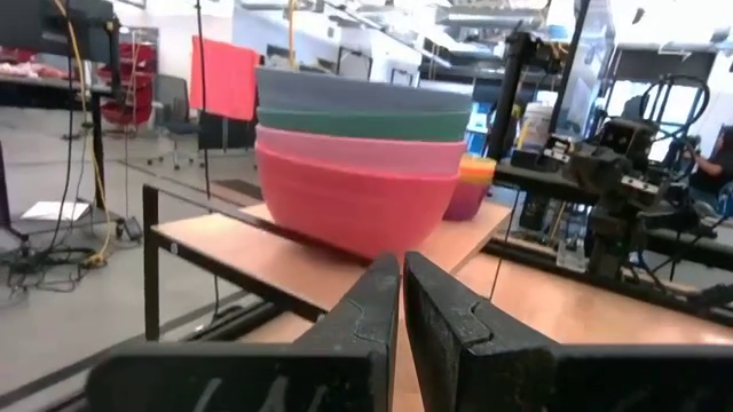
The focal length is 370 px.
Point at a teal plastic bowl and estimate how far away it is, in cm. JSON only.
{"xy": [406, 126], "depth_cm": 20.0}
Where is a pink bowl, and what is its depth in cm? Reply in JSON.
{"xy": [372, 212], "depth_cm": 21.6}
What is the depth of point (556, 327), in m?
0.505
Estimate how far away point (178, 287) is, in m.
1.971
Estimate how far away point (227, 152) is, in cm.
519.4
